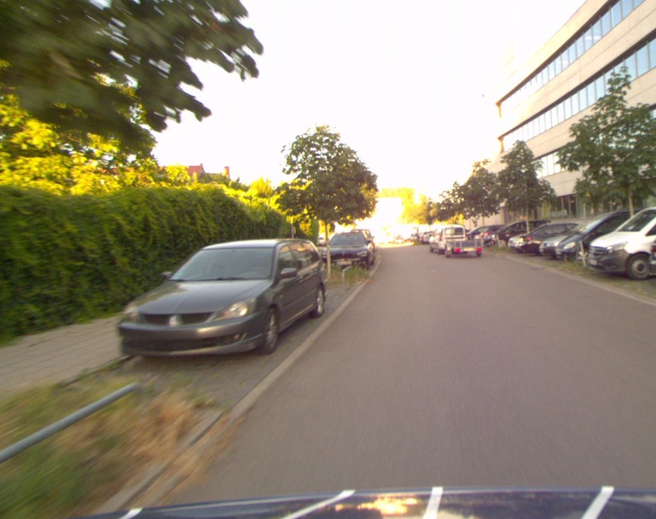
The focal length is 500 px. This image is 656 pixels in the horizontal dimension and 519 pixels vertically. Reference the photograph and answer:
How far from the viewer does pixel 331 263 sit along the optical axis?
608 inches

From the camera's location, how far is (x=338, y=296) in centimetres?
1291

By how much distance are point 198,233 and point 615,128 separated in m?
12.9

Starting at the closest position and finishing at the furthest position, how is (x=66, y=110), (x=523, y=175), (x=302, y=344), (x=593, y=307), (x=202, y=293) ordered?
1. (x=66, y=110)
2. (x=202, y=293)
3. (x=302, y=344)
4. (x=593, y=307)
5. (x=523, y=175)

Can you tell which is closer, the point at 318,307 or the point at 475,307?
the point at 318,307

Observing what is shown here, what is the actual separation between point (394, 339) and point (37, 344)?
18.6 ft

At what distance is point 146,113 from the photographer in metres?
3.28

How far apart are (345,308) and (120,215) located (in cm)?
491

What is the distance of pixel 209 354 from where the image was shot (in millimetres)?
5995

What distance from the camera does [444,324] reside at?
8.62 metres

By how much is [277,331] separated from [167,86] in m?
4.40

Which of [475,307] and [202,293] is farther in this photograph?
[475,307]

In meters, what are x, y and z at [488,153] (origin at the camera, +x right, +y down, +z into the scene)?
(17.26, -11.17, 50.51)

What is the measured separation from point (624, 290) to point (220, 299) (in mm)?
9200

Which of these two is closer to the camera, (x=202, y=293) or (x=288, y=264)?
(x=202, y=293)

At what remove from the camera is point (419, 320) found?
365 inches

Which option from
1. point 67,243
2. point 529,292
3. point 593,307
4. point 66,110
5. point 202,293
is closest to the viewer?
point 66,110

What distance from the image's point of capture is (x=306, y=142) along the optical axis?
14.2 metres

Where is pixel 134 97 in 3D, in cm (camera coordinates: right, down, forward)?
(-107, -95, 323)

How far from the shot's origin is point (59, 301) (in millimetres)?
9798

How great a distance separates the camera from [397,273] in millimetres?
18012

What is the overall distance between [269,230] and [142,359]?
1648 cm

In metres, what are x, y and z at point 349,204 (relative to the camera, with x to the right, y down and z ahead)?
(0.81, -1.70, 15.73)
